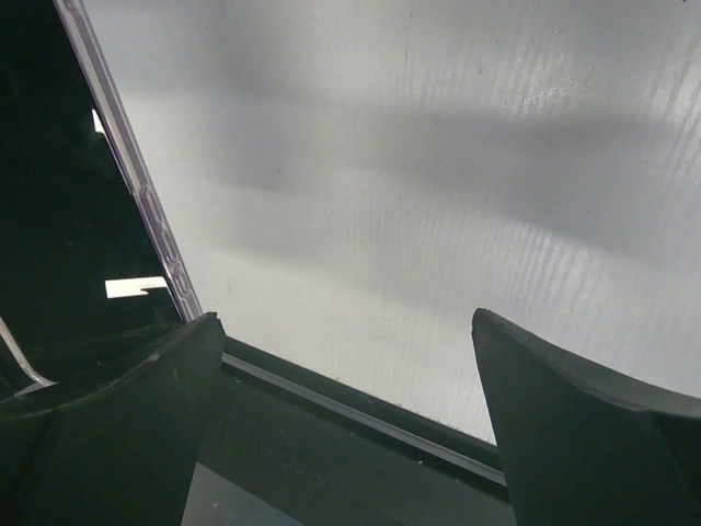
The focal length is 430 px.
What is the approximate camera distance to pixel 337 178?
21.9 cm

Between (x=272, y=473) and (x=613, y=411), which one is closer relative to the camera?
(x=613, y=411)

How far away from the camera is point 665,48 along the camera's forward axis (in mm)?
140

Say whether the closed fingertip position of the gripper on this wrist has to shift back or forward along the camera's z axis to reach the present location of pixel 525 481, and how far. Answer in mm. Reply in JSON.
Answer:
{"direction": "back", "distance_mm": 44}

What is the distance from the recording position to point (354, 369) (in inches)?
10.47

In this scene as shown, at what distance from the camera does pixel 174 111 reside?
25.7cm

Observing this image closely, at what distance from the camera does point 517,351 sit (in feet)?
0.36

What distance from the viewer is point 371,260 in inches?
9.01

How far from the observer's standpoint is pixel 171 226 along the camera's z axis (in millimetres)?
301

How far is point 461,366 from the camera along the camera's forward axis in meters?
0.23

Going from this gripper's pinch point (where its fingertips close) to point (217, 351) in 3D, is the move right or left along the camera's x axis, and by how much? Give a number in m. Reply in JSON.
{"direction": "left", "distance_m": 0.043}

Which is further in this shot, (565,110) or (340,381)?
(340,381)

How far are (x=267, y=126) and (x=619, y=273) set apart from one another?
0.594ft

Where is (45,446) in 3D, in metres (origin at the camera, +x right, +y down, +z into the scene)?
(-0.046, 0.026, 0.063)

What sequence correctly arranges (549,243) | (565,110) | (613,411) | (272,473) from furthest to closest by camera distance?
1. (272,473)
2. (549,243)
3. (565,110)
4. (613,411)

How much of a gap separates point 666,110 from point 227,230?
23.0 centimetres

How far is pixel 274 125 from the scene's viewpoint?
22.6cm

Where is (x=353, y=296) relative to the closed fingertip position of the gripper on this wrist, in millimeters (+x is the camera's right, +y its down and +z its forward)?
(2, -2, 95)

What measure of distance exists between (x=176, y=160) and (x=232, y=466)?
0.27 metres

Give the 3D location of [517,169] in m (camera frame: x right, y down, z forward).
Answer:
(0.069, -0.041, 0.176)

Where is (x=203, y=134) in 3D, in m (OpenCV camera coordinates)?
(-0.088, -0.080, 0.253)

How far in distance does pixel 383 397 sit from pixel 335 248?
9.8cm

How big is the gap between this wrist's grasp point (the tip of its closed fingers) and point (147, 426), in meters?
0.07

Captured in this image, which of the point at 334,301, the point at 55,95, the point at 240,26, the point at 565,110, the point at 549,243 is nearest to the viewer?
the point at 55,95

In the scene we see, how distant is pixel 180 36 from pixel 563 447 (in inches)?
10.24

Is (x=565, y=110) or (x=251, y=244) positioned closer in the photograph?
(x=565, y=110)

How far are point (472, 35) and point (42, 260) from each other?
179 mm
